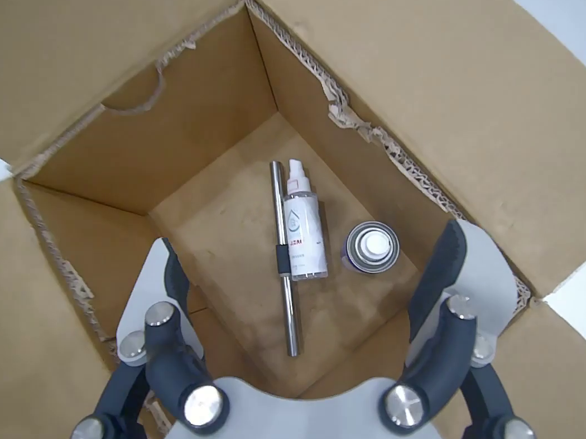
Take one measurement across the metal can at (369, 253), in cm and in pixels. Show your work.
Physical span ≈ 4.8 cm
Edges: (366, 273), (375, 221)
Span in pixels = √((375 - 366)² + (273 - 221)²) = 53 px
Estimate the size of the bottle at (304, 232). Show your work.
Physical span ≈ 13.6 cm
Edges: (295, 159), (310, 278)
Span in pixels = √((310 - 295)² + (278 - 159)²) = 120 px
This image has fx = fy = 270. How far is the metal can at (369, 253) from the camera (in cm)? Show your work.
Depth = focal length × physical span / span in pixels = 270 × 4.8 / 53 = 24.5 cm
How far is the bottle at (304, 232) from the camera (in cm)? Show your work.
Depth = focal length × physical span / span in pixels = 270 × 13.6 / 120 = 30.6 cm
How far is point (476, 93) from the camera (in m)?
0.185
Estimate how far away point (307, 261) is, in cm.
28.3
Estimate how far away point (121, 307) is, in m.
0.202
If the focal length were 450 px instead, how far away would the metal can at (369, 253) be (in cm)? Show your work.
Depth = focal length × physical span / span in pixels = 450 × 4.8 / 53 = 40.8 cm
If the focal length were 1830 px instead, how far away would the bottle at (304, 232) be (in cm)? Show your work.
Depth = focal length × physical span / span in pixels = 1830 × 13.6 / 120 = 207.4 cm
